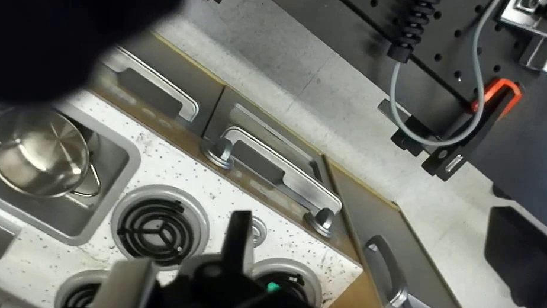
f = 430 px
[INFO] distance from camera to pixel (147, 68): 68.4 cm.
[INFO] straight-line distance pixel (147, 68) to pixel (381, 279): 49.1 cm.
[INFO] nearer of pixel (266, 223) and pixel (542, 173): Pixel (542, 173).
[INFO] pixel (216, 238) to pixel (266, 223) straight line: 7.6 cm.
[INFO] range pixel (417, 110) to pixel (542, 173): 15.3 cm.
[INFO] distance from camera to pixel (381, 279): 67.2 cm.
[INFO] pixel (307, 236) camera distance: 62.3 cm.
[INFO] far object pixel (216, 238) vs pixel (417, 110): Pixel (216, 238).
